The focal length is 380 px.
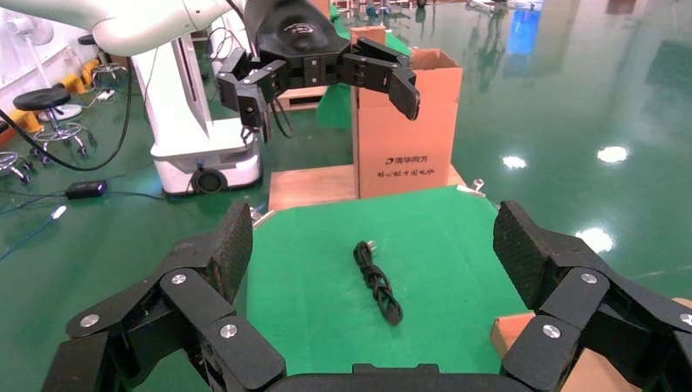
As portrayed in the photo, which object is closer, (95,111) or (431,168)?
(431,168)

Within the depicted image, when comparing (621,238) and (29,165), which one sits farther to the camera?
(29,165)

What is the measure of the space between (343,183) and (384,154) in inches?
21.38

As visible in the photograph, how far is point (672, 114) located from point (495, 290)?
3.049m

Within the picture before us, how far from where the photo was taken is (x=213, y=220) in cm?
212.6

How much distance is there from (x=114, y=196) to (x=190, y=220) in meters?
0.626

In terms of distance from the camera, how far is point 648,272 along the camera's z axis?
155.9 centimetres

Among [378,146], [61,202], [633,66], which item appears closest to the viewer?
[378,146]

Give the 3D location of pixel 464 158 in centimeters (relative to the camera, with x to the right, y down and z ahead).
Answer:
(74.2, -23.3, 237.6)

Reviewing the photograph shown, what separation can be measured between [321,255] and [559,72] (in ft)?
11.940

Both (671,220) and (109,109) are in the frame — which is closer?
(671,220)

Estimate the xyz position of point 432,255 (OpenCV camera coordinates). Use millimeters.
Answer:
(186, 127, 821)

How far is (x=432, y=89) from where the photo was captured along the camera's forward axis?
4.977 ft

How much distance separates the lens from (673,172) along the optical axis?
2140 millimetres

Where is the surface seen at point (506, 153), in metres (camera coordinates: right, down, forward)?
(1.019, -0.269, 2.401)

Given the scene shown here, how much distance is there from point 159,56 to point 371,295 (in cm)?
176.3

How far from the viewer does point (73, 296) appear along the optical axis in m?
1.717

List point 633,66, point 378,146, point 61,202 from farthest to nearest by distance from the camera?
point 633,66, point 61,202, point 378,146

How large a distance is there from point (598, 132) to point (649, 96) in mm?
943

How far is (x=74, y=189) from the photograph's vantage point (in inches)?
92.55

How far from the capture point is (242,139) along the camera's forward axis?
215.5 centimetres

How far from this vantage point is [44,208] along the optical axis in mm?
2305

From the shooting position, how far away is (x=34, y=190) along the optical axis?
2.487 meters
